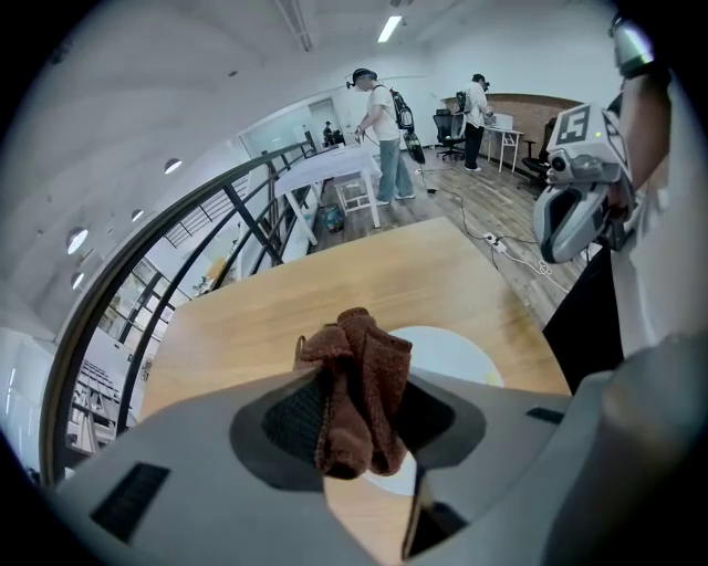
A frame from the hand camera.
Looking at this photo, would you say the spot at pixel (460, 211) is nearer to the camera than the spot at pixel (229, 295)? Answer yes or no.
no
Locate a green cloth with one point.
green cloth not found
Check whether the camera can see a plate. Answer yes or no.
yes
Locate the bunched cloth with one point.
(370, 345)
